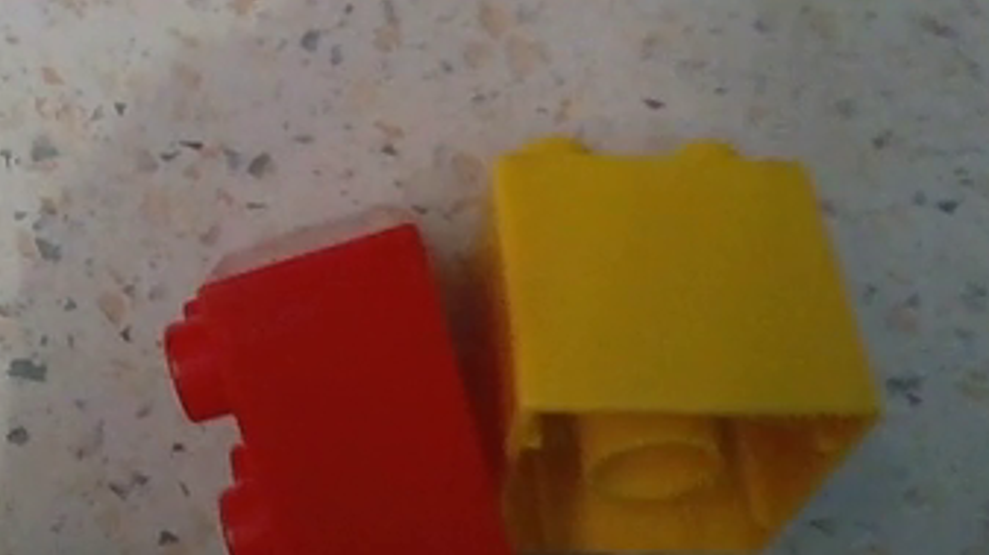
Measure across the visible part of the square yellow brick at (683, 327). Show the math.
Real span: about 4.2 cm
Edges: (683, 151), (683, 550)
Apparent span = 550 - 151 = 399 px
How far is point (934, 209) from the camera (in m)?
0.127
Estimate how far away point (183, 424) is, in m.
0.126
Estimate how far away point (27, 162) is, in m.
0.122
